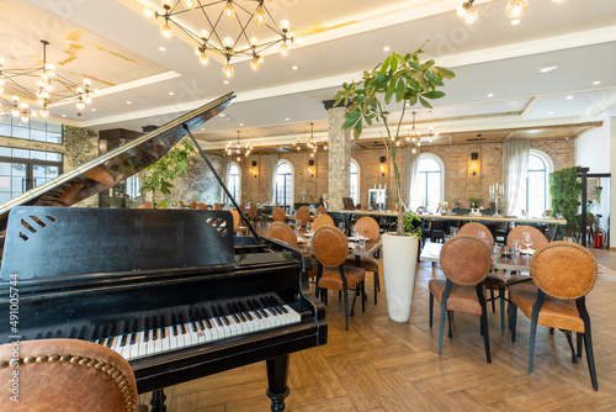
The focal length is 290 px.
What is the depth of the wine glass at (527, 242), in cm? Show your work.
Edge pixels: (527, 231), (527, 252)
Real span ≈ 23.0 cm
Span in the image = 252 − 231 = 21 px
Depth = focal length × real span ÷ span in the image = 290 × 23.0 ÷ 21 = 317.6 cm
